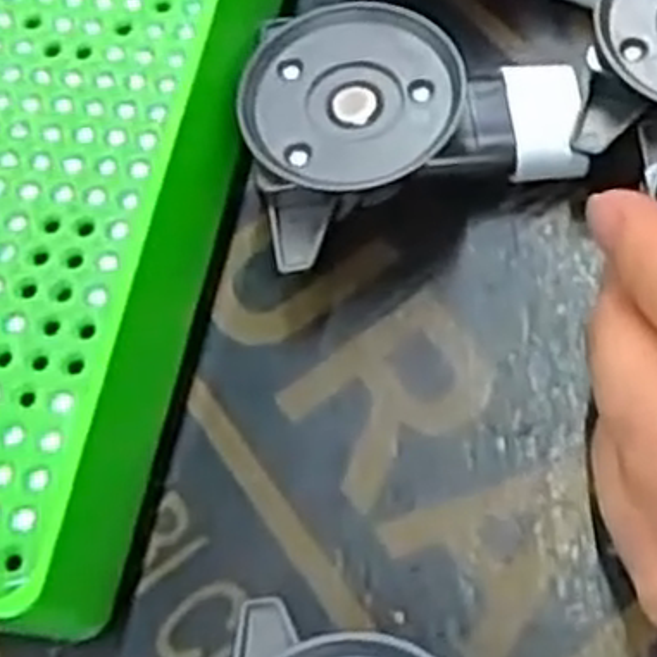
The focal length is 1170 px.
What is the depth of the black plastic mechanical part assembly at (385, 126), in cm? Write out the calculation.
Opposite edges: (236, 115), (582, 115)
Actual size ~ 7.0 cm
Size in the image = 582 - 236 = 346 px
Depth = focal length * actual size / size in the image = 1170 * 7.0 / 346 = 23.7 cm
